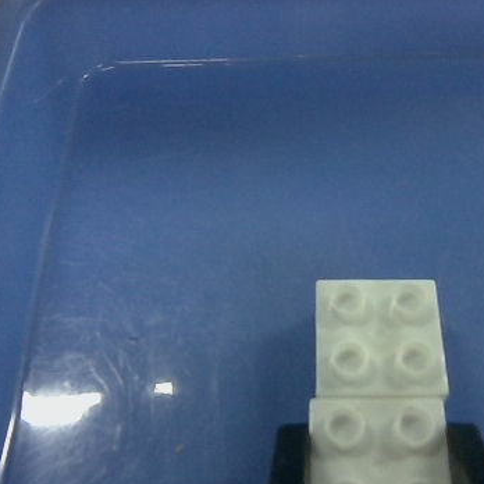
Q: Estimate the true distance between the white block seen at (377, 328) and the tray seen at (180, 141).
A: roughly 10.5 centimeters
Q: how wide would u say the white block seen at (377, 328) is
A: It measures about 3.1 centimeters.
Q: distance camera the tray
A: Approximately 22.4 centimeters.
